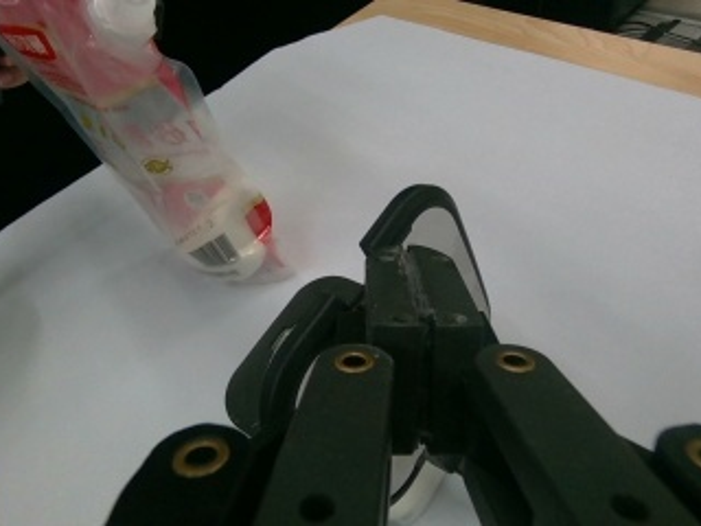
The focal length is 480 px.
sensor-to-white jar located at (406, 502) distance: 21.1 centimetres
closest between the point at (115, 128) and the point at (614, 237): The point at (115, 128)
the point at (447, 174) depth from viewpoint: 34.2 centimetres
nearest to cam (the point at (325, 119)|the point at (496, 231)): The point at (496, 231)
